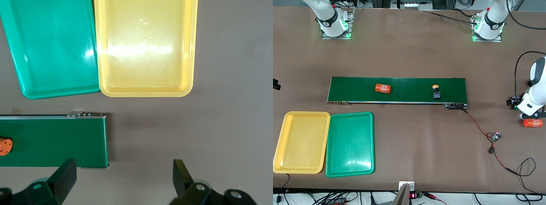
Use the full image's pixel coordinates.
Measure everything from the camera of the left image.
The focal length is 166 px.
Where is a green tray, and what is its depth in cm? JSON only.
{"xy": [51, 47], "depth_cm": 47.9}
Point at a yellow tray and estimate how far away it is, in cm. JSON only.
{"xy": [145, 47], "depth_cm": 46.8}
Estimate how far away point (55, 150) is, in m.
0.475
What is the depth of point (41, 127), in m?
0.461
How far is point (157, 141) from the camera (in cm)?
53.0
